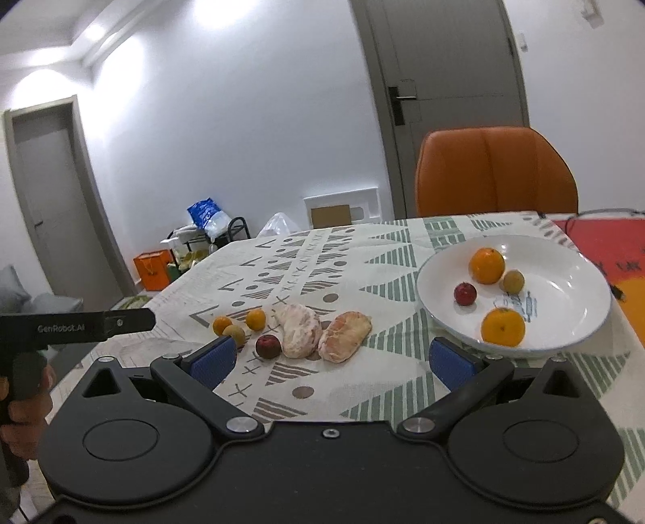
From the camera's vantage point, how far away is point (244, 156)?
6.069 ft

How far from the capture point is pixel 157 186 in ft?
6.98

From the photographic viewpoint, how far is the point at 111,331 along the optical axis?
0.18 m

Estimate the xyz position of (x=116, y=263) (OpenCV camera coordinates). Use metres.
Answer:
(-1.916, 0.005, 2.329)

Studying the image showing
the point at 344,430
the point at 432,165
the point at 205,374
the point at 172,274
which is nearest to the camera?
the point at 344,430

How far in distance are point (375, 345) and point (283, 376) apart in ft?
0.30

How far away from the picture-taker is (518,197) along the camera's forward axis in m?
0.69

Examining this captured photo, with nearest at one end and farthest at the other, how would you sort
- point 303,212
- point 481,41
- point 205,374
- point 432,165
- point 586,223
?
point 205,374
point 586,223
point 432,165
point 481,41
point 303,212

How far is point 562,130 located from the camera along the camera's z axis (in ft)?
3.11

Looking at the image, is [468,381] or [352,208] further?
[352,208]

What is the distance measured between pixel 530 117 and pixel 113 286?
3.51 meters

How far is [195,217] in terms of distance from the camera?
6.207 ft

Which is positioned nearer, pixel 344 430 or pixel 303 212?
pixel 344 430

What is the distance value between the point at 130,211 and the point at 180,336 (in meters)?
2.57

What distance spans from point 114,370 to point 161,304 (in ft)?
1.46

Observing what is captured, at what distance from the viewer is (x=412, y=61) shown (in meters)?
1.34

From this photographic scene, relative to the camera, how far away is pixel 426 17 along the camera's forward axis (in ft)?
3.90

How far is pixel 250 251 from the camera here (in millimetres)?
597

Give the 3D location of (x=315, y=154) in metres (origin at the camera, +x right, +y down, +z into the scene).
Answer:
(-0.046, -0.648, 1.735)

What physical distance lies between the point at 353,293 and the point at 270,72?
173.1 cm

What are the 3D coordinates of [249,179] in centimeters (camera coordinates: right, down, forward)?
(-49.0, -55.0, 191.5)

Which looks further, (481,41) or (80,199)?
(80,199)

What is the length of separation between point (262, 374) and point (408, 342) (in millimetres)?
141
